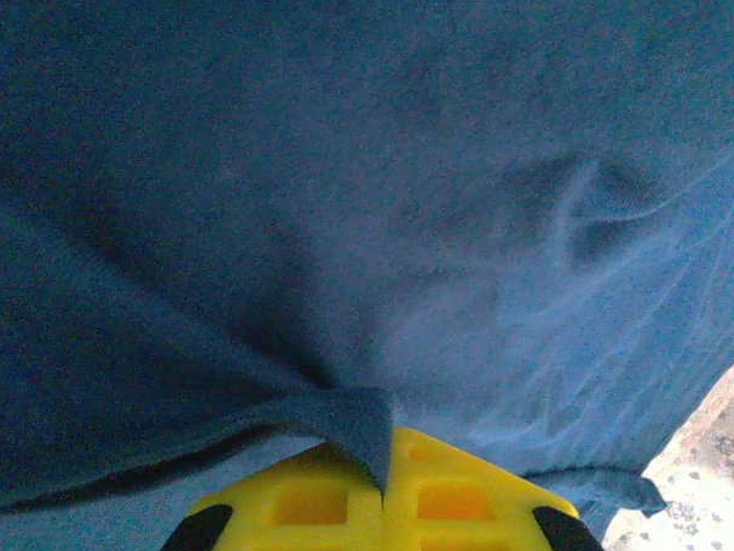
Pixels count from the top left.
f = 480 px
Give the range difference of the spot at (x=442, y=358) relative to the spot at (x=399, y=446).
[A] 7 cm
[B] 3 cm
[C] 2 cm
[D] 5 cm
Answer:
A
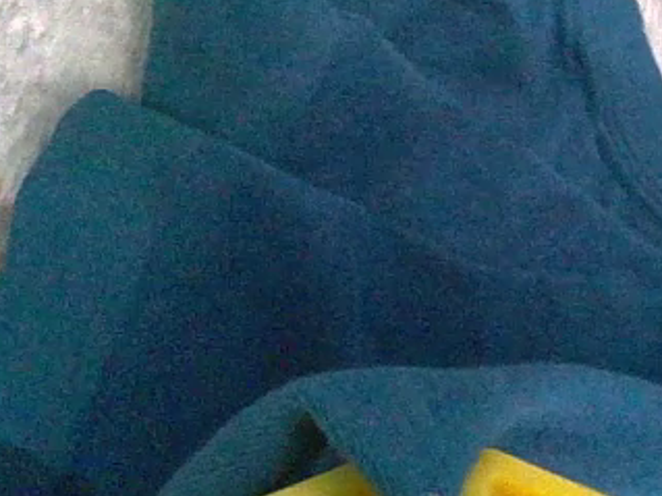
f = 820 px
Give the range difference of the spot at (x=656, y=245) relative to the spot at (x=77, y=418).
[A] 6 cm
[B] 11 cm
[C] 44 cm
[D] 22 cm
Answer:
A
